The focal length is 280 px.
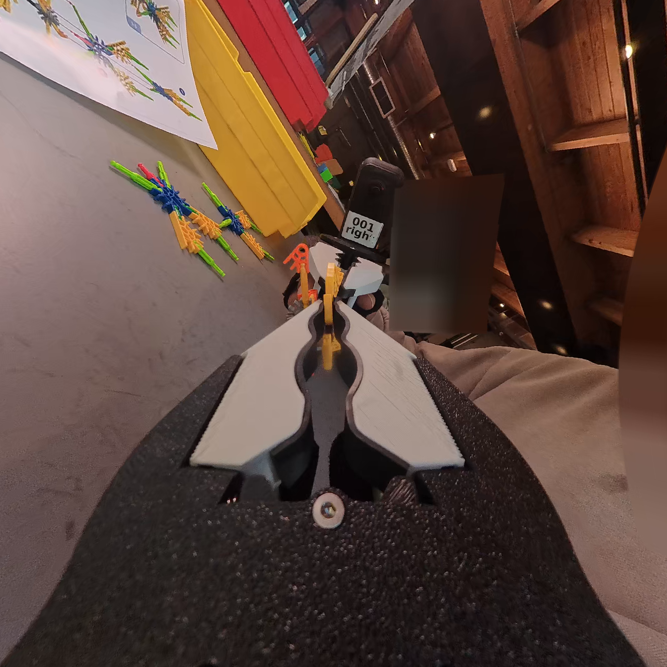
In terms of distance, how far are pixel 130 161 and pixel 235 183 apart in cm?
18.7

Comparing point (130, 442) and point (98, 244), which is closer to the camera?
point (130, 442)

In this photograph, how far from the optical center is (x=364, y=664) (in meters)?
0.04

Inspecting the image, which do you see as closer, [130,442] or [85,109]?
[130,442]

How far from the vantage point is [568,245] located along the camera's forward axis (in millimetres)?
3868

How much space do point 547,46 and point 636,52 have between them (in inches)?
56.76

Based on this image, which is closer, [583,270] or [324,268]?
[324,268]

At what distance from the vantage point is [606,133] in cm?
263.7

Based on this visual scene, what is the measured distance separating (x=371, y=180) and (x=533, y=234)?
15.207ft

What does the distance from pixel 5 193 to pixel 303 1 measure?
5.97 metres

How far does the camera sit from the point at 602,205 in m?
3.38

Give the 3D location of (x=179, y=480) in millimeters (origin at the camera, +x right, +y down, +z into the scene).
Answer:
(-33, 32, 61)

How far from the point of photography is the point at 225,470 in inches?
2.47

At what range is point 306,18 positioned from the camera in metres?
3.82

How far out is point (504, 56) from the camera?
2.92 meters

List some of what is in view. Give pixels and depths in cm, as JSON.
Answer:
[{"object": "printed sheet", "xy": [108, 65], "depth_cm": 23.6}]

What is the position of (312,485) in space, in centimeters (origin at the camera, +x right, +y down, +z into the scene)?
(-1.6, 11.6, 21.3)

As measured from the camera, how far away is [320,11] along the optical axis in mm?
4176
